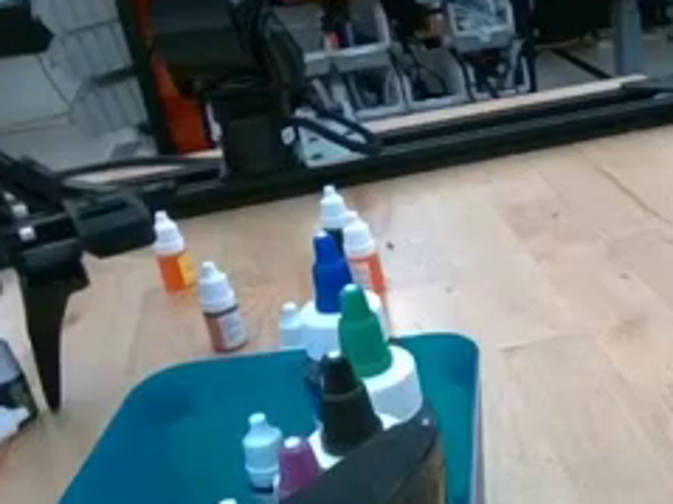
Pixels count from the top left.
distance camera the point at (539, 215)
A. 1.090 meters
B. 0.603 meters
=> B.
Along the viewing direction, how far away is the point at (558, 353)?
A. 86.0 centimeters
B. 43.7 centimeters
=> B.
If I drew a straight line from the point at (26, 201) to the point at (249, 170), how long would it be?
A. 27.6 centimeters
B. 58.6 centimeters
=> A.
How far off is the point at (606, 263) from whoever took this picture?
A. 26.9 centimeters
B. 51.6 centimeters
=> B.
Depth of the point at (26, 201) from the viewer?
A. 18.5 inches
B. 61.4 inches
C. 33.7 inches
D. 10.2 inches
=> A.
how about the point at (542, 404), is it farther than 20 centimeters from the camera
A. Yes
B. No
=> A.
